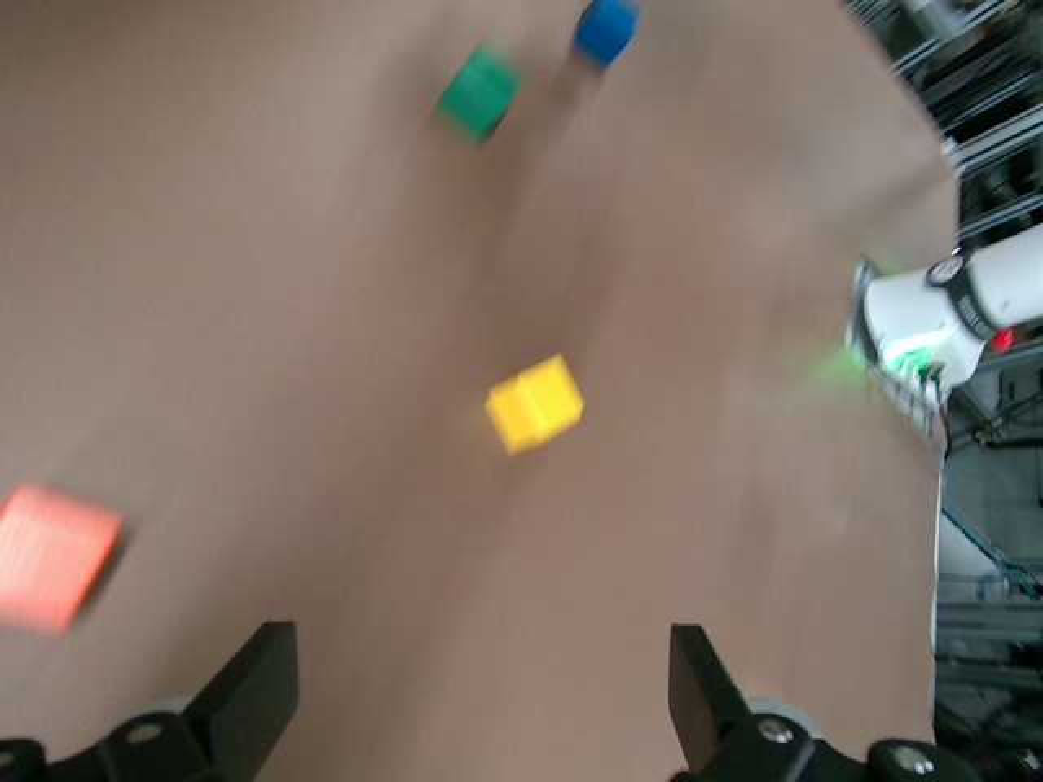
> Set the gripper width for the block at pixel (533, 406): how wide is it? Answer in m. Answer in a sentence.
The real width of the block at pixel (533, 406) is roughly 0.077 m.
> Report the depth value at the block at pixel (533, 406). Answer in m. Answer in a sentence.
From where the picture was taken, the block at pixel (533, 406) is about 0.496 m away.
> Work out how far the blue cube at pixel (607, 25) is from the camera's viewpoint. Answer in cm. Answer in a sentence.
From the lens, the blue cube at pixel (607, 25) is about 68.2 cm away.
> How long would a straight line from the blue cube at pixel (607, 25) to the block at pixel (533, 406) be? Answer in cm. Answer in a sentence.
A straight line from the blue cube at pixel (607, 25) to the block at pixel (533, 406) would be 46.0 cm long.
